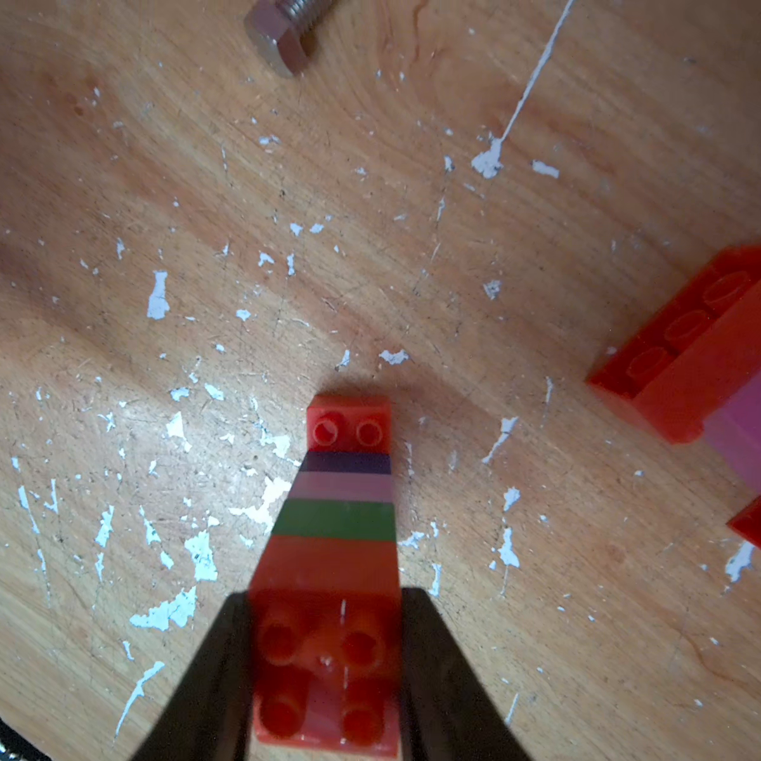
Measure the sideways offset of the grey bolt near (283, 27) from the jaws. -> Left by 1.5 cm.
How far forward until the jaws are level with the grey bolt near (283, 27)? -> 9.9 cm.
